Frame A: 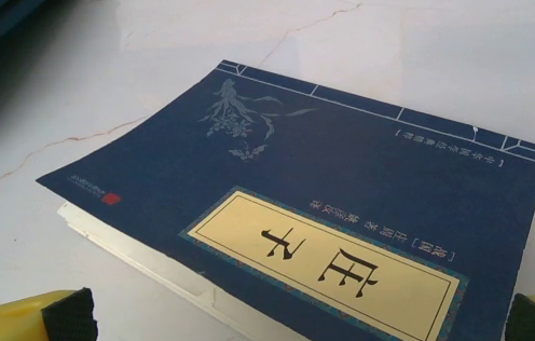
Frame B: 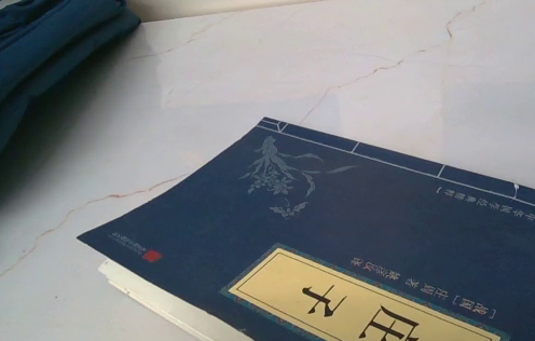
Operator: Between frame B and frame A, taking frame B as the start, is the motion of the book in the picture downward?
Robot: no
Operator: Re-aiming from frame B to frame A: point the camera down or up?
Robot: down
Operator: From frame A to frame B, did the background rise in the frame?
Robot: no
